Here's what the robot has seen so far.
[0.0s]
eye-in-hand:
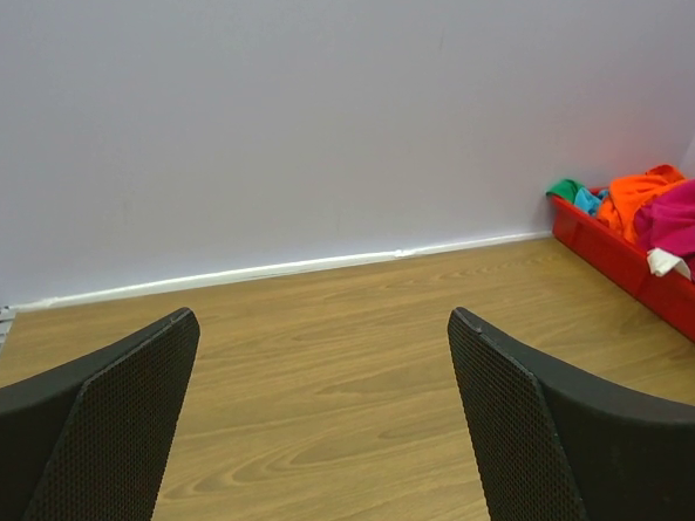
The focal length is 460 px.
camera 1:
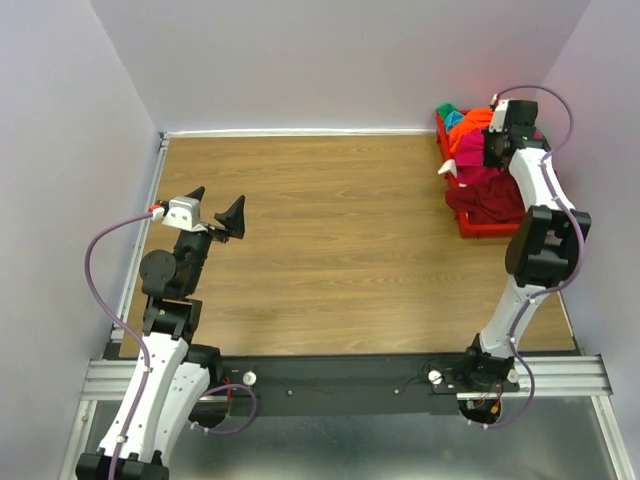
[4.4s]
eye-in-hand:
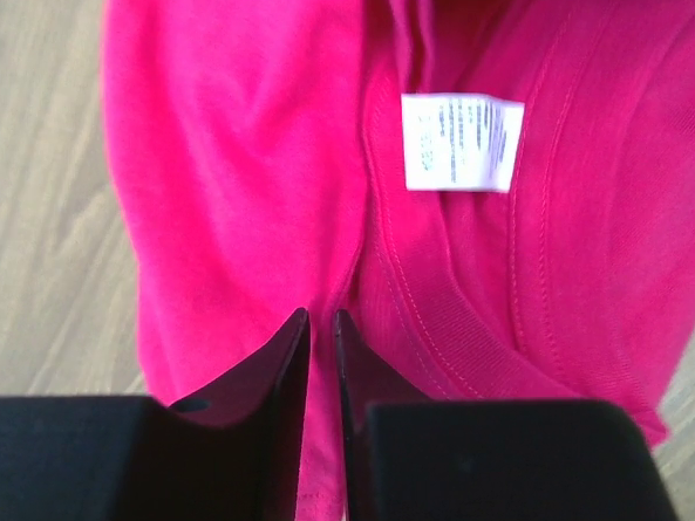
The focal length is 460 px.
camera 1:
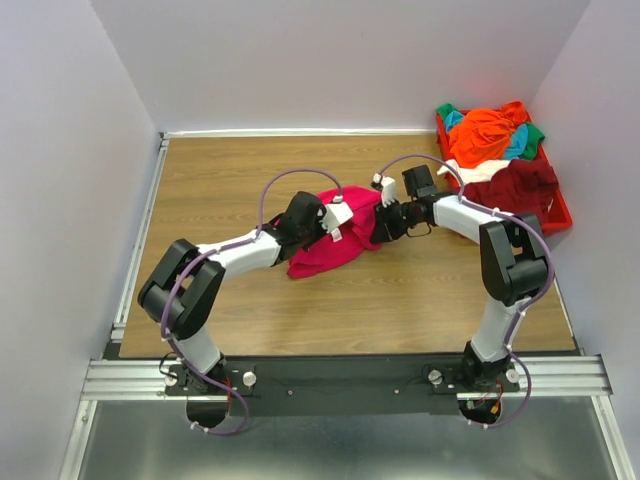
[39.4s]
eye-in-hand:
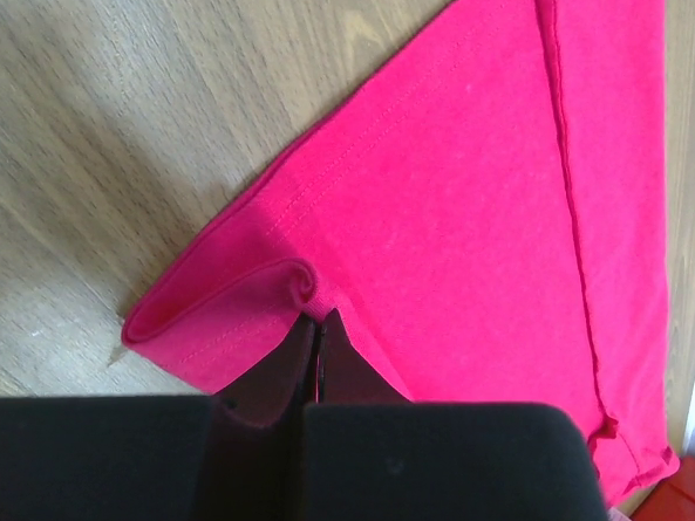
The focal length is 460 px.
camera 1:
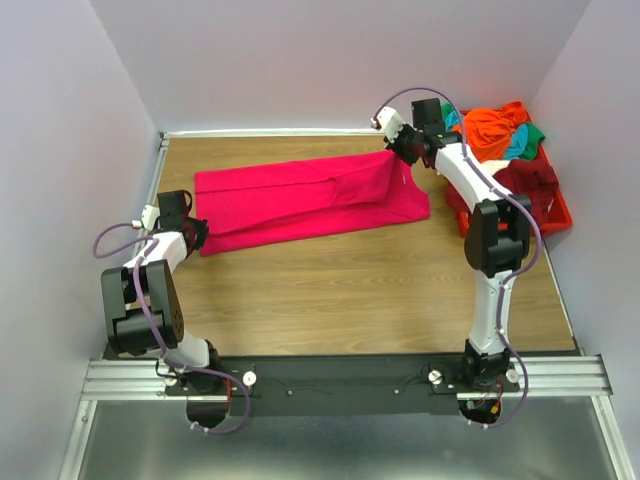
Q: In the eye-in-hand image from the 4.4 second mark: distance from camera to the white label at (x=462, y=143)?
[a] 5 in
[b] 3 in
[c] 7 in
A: a
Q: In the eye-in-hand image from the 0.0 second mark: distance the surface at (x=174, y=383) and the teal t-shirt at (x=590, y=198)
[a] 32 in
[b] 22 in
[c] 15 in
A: a
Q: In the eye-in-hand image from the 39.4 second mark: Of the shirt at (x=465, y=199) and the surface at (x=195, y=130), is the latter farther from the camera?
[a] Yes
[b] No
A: b
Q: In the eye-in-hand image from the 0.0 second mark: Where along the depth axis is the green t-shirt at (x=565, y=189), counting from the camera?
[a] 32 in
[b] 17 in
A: a
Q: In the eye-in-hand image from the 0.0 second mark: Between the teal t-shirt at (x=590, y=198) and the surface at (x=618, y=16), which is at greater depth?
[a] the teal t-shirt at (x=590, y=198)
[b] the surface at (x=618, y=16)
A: a
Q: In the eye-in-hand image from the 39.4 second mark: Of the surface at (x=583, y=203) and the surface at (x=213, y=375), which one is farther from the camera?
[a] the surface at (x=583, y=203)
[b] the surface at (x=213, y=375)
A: a
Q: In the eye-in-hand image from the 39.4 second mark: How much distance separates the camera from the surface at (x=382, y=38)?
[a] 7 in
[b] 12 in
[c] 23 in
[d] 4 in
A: a
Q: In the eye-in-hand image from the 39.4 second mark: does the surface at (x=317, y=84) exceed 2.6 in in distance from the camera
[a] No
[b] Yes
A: b
